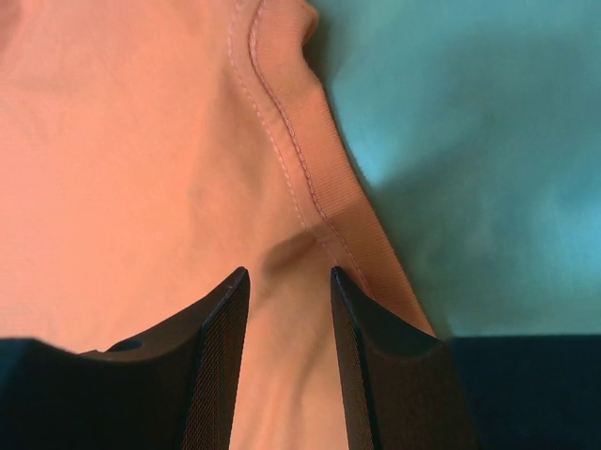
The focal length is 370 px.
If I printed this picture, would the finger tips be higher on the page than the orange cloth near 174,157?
No.
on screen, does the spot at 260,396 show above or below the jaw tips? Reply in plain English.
In the camera image, the spot at 260,396 is below the jaw tips.
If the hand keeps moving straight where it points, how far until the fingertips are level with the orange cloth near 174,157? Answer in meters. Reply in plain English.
For the fingertips to be even with the orange cloth near 174,157, the arm must advance 0.052 m.
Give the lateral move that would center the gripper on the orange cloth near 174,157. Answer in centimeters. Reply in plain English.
The arm's lateral step to align the jaws with the orange cloth near 174,157 is 5.2 cm to the left.
